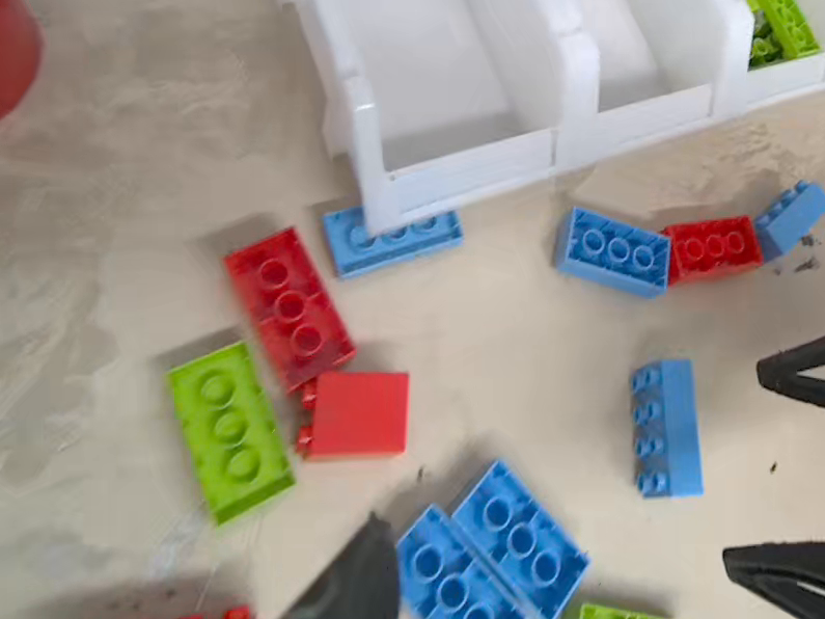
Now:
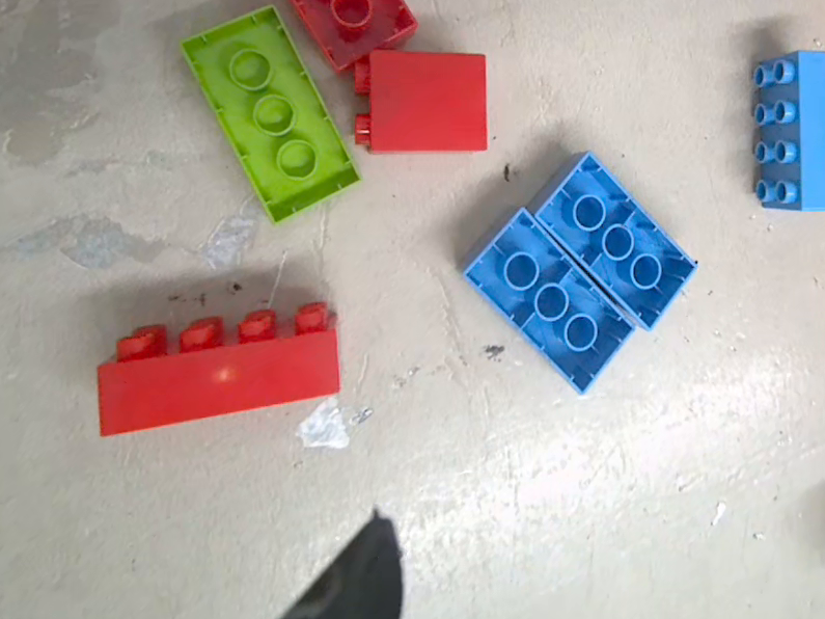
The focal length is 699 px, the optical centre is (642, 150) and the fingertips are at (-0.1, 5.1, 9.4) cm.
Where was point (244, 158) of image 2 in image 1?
[199, 468]
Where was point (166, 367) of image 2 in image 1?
out of view
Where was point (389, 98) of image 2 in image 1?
[329, 410]
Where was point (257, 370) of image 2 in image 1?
out of view
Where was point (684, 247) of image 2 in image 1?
[580, 544]
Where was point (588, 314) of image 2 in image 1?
[486, 605]
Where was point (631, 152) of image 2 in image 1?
[533, 455]
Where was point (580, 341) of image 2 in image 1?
out of view
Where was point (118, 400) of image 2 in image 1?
out of view
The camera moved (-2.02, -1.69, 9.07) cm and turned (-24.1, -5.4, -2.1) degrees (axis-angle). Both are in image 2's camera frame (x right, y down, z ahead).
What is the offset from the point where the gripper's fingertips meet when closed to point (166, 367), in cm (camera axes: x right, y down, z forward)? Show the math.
Same point in image 1: out of view, so can't triangulate
Depth ~ 20.6 cm
Right of the camera ~ -14.0 cm
Down from the camera ~ 6.0 cm
Offset = (right, down, depth) - fingertips = (-14.0, 6.0, 20.6) - (-0.1, 5.1, 9.4) = (-13.9, 0.9, 11.2) cm
Is that point where the fingertips would close? no
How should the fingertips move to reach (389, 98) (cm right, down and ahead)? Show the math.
Same point in image 1: (329, 410)
Lens distortion: small, but non-square pixels can throw off triangulation
Depth ~ 23.3 cm
Right of the camera = (x - centre x) * depth / focal length = (389 - 642) * 23.3 / 699 = -8.4 cm
Down from the camera = (y - centre y) * depth / focal length = (98 - 150) * 23.3 / 699 = -1.7 cm
Offset = (right, down, depth) - fingertips = (-8.4, -1.7, 23.3) - (-0.1, 5.1, 9.4) = (-8.3, -6.8, 13.9) cm
Is that point where the fingertips would close? no
